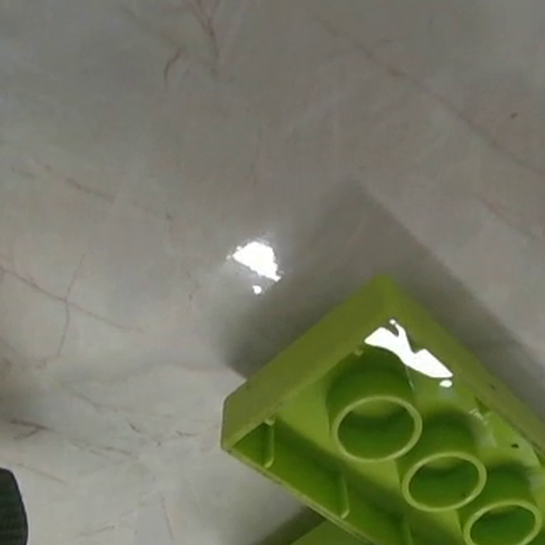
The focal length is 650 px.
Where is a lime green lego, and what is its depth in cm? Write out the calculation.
Pixel: (373, 417)
Edges: (360, 536), (503, 385)
Size in pixels = √((503 − 360)² + (536 − 385)²) = 208 px
Actual size ≈ 3.3 cm
Depth = focal length × actual size ÷ size in pixels = 650 × 3.3 ÷ 208 = 10.3 cm
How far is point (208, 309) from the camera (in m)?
0.095
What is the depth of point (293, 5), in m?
0.076
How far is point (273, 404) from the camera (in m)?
0.088
